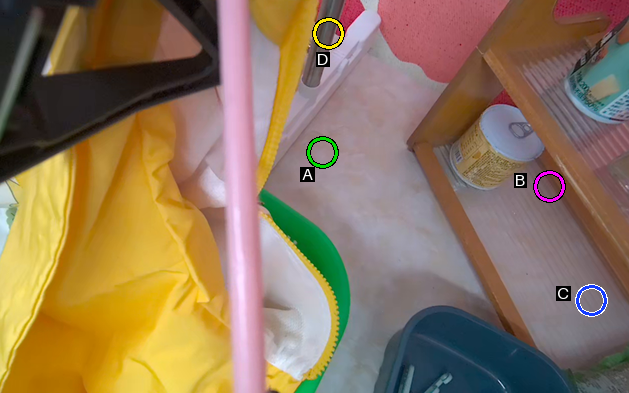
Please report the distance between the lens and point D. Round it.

37 cm

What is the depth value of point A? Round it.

46 cm

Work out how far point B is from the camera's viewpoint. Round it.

52 cm

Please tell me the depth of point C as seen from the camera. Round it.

46 cm

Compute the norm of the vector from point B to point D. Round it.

37 cm

